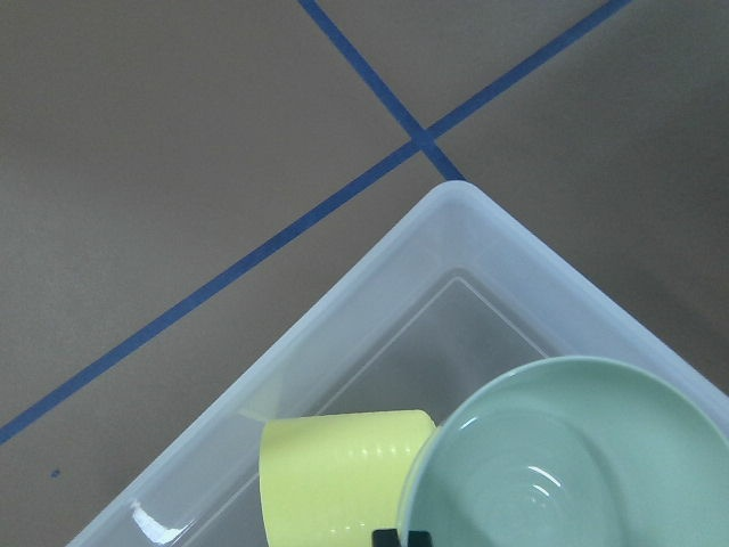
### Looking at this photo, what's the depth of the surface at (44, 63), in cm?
42.0 centimetres.

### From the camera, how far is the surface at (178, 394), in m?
0.331 metres.

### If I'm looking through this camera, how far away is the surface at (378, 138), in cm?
35.3 centimetres.

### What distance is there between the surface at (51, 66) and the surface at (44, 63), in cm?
0.8 centimetres.

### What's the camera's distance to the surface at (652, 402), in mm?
202 millimetres.

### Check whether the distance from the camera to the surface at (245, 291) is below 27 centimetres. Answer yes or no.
No.

